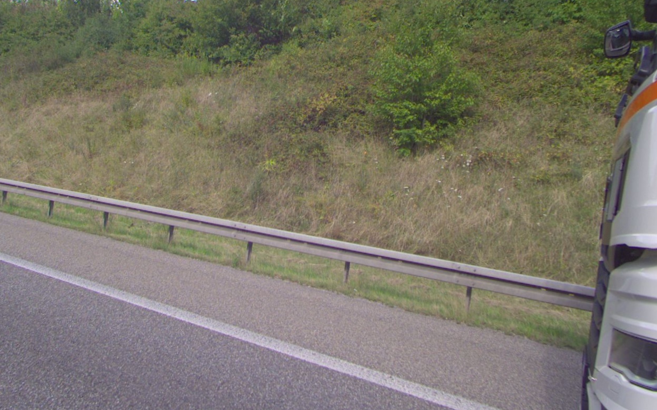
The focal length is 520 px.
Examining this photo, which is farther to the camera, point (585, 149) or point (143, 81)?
point (143, 81)

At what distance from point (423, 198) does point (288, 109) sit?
6.80 metres

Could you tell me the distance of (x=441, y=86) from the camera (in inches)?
599

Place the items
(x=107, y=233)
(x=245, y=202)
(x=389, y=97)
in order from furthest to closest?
(x=389, y=97)
(x=245, y=202)
(x=107, y=233)

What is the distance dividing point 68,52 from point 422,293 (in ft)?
98.2

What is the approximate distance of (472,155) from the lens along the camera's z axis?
1424 centimetres

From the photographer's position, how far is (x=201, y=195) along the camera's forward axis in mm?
14748

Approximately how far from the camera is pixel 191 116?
20.8 metres

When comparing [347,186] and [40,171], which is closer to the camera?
[347,186]

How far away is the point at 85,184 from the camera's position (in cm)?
1610

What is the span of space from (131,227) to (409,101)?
865 centimetres

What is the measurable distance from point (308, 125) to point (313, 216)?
5613 millimetres

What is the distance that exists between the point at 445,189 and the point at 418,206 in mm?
922

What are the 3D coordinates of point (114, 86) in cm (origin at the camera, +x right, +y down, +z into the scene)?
(-1079, -574, 2502)

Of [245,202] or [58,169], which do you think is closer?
[245,202]

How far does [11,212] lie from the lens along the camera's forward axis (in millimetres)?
11900

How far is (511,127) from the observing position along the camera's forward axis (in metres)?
16.2

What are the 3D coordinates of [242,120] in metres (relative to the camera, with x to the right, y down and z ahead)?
(-3.34, -3.14, 19.64)

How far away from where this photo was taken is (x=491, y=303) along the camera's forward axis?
33.2 feet

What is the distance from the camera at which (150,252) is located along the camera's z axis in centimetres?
932

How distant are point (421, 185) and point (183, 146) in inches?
370

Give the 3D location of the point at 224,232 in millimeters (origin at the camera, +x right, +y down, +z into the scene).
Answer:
(-1961, 494, 9637)

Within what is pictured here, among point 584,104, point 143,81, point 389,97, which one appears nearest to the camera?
point 389,97
